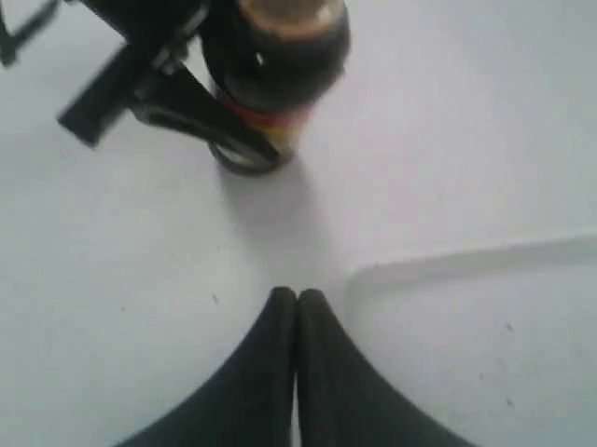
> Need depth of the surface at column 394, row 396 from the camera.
0.074 meters, roughly.
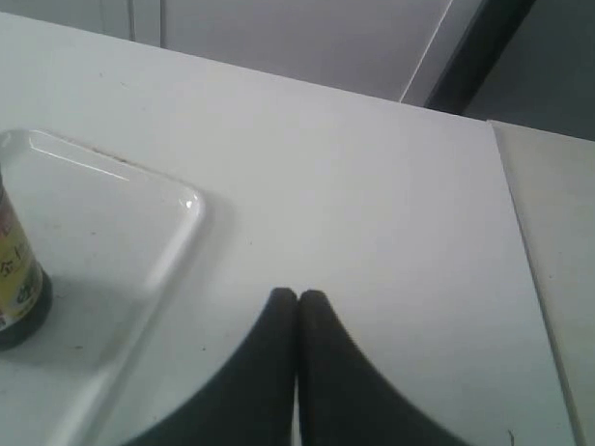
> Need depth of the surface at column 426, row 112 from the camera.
0.558 meters, roughly.
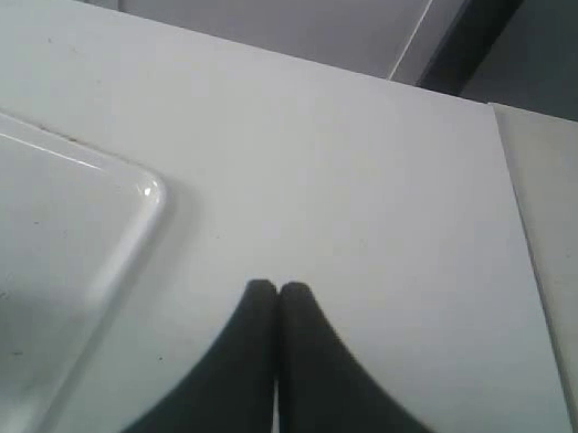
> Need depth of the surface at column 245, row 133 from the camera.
0.475 meters, roughly.
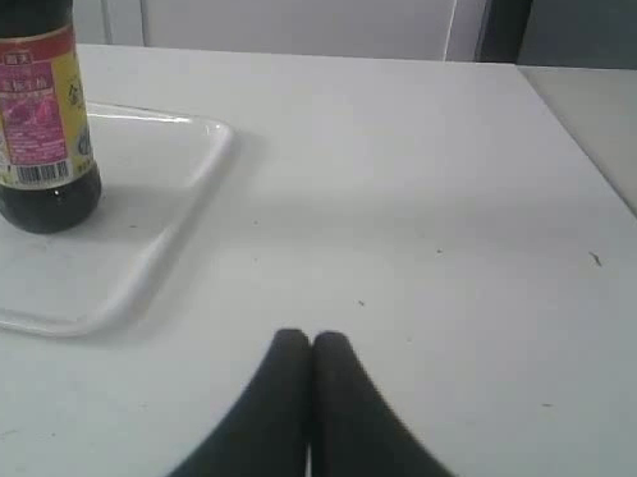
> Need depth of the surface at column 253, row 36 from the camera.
1.067 meters, roughly.
